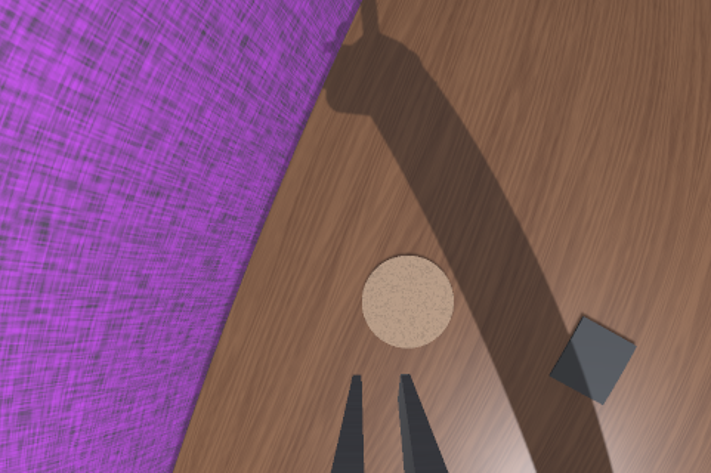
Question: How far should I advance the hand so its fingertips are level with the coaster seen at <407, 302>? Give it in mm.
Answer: about 250 mm

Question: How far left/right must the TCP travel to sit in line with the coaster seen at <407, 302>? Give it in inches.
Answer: 1.8 in to the right

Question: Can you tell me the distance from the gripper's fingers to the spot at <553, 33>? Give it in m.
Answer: about 0.430 m

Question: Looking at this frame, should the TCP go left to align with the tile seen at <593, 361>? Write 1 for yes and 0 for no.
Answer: 0

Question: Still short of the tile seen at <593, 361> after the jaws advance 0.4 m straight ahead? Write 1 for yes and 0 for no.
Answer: 0

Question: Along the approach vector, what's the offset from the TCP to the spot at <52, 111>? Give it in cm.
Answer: about 24.3 cm

